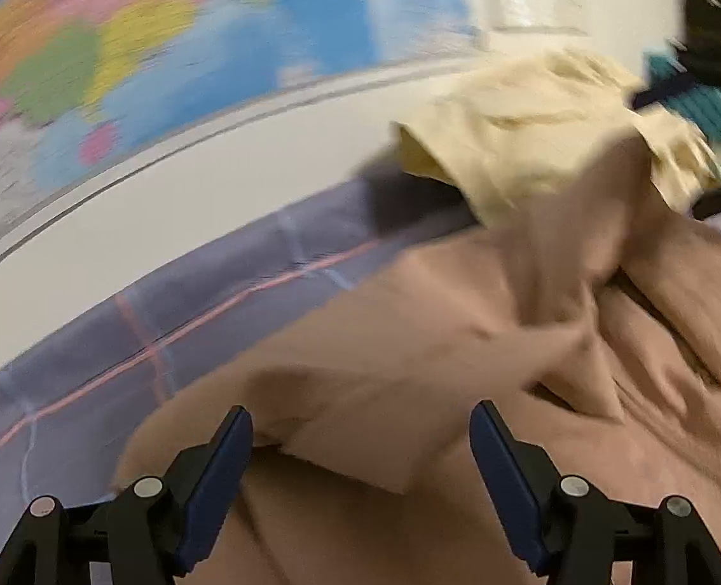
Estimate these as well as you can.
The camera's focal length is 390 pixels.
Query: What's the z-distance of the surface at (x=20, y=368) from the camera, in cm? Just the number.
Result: 25.5
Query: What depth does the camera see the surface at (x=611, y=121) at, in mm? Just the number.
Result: 361
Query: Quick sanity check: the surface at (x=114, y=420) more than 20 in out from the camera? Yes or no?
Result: no
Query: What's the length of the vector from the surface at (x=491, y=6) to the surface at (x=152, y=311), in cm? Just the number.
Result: 47.1
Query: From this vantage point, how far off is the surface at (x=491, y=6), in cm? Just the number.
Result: 34.0
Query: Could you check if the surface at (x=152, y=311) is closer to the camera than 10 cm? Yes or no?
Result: no
